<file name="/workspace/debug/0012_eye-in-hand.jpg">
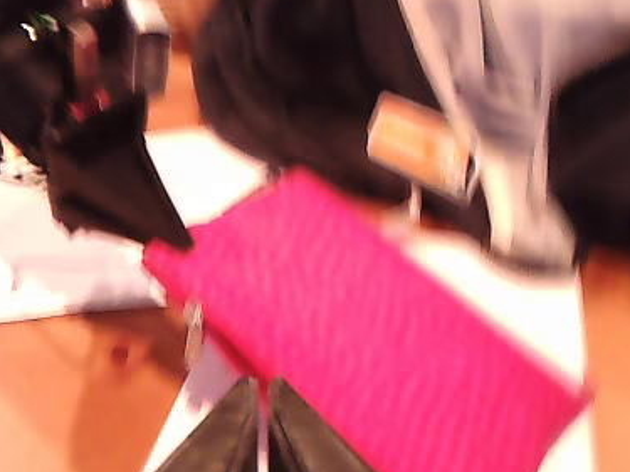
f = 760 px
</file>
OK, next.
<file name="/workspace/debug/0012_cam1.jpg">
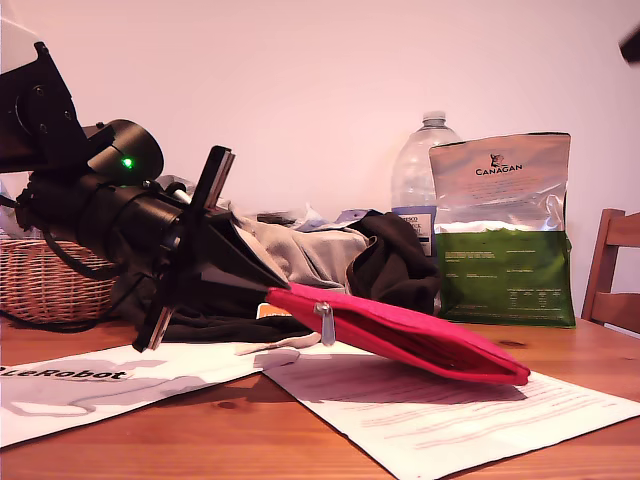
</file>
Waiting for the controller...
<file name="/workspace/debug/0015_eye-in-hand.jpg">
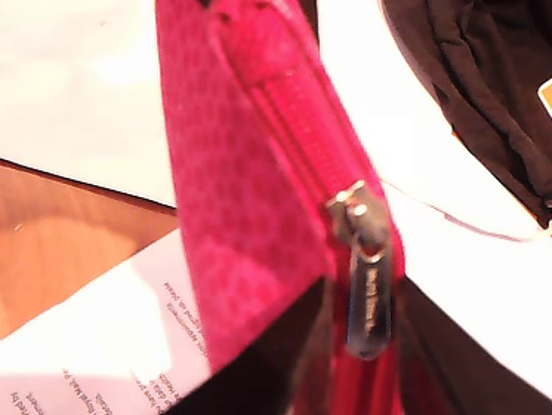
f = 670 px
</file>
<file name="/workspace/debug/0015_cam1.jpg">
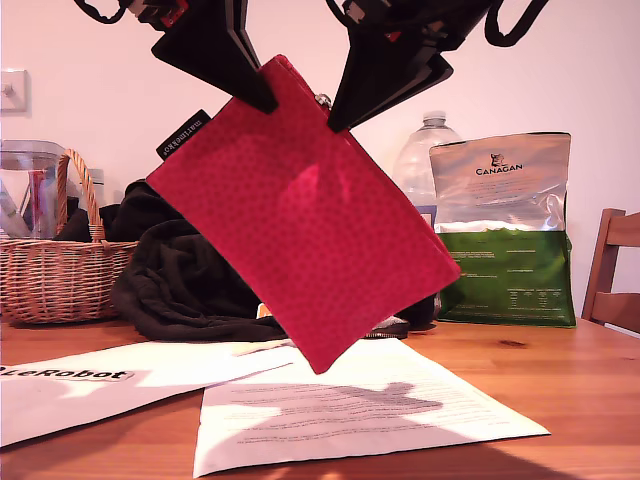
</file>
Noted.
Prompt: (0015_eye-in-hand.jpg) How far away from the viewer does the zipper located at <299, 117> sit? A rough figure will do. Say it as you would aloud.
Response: Ten centimetres.

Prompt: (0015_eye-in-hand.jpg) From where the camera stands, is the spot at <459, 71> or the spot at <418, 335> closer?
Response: The spot at <418, 335>.

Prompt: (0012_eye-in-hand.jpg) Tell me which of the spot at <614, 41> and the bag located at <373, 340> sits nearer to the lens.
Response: The bag located at <373, 340>.

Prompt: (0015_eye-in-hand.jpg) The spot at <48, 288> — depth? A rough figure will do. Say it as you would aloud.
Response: Thirty-three centimetres.

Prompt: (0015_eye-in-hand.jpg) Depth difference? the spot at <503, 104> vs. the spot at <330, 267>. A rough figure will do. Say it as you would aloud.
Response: Twenty-nine centimetres.

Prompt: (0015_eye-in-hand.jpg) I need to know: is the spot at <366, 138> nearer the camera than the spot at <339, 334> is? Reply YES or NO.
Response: NO.

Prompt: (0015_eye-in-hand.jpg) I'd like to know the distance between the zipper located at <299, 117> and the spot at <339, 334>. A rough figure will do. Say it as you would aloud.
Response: Four centimetres.

